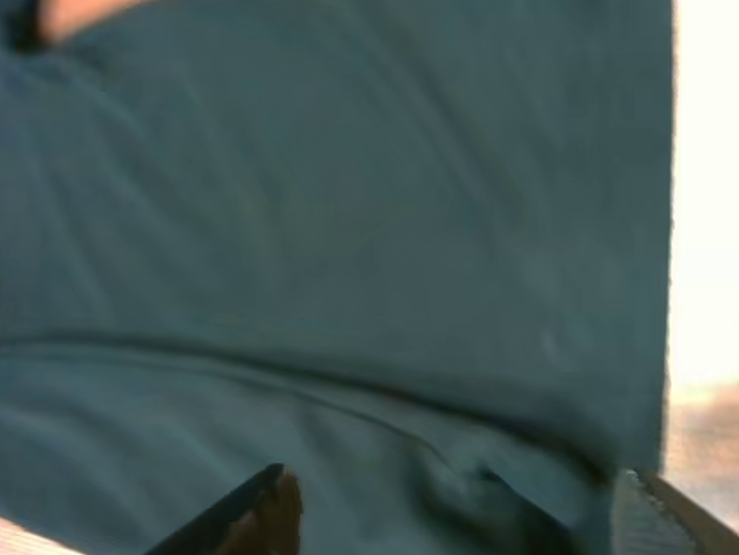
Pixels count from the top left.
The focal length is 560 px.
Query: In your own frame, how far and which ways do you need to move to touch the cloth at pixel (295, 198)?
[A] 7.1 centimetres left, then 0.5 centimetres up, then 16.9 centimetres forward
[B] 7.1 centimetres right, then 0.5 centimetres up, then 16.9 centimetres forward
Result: [A]
